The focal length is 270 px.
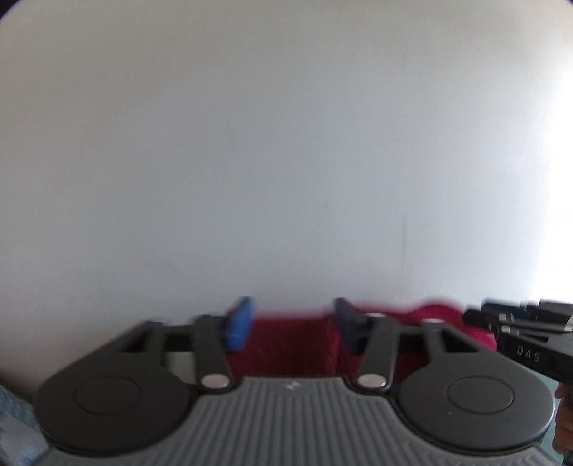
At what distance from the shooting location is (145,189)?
175mm

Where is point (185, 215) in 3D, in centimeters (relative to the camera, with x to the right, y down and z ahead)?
(-8.1, -1.6, 18.7)

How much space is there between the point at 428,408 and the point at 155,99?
221mm

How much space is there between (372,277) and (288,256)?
8.1cm

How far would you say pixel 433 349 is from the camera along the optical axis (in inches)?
2.80

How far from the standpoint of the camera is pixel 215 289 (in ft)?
0.68

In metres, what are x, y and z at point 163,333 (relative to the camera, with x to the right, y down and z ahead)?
(-0.045, 0.033, 0.080)

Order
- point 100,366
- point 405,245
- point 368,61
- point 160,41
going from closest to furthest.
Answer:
point 100,366, point 160,41, point 368,61, point 405,245

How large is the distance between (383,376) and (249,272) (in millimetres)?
159

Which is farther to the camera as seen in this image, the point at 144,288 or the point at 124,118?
the point at 144,288

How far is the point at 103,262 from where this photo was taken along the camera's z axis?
18.2cm

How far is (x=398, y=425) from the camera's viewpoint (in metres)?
0.04

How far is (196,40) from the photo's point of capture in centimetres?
14.9

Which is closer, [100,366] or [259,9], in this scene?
[100,366]

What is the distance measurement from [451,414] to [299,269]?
17.6 centimetres

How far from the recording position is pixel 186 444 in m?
0.04

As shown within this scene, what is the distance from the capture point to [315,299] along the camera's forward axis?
227 mm

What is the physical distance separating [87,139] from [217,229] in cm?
13.2

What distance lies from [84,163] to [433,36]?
1.072 feet

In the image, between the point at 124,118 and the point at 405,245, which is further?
the point at 405,245

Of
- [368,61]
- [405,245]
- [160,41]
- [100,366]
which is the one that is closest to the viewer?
[100,366]

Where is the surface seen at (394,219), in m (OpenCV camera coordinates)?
(0.086, -0.015, 0.220)

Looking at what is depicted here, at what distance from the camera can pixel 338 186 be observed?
0.665 ft
